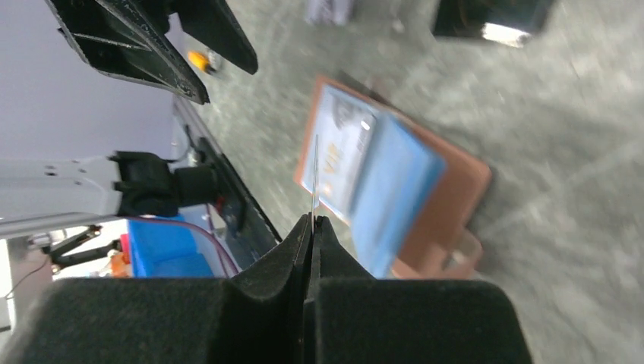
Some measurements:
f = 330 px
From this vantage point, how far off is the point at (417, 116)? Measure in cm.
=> About 21.6cm.
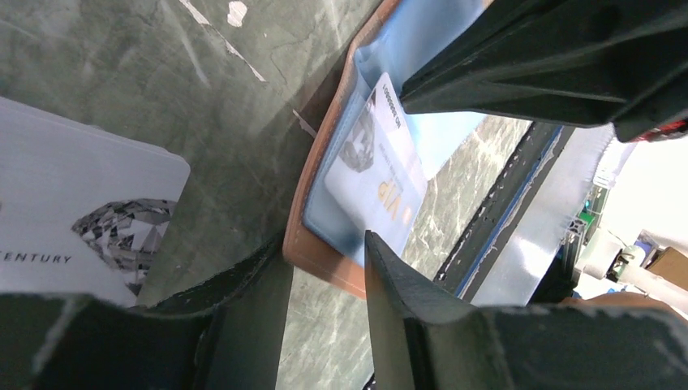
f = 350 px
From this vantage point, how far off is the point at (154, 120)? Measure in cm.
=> About 9.9cm.
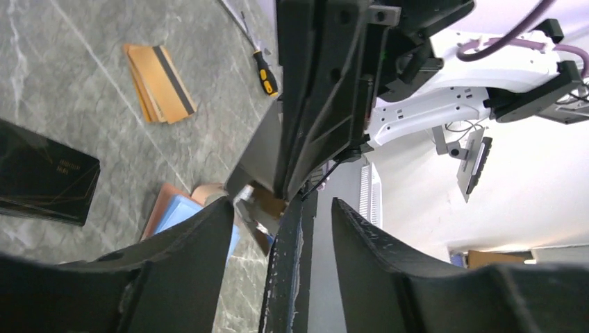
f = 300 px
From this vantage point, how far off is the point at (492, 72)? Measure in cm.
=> About 35.3cm.
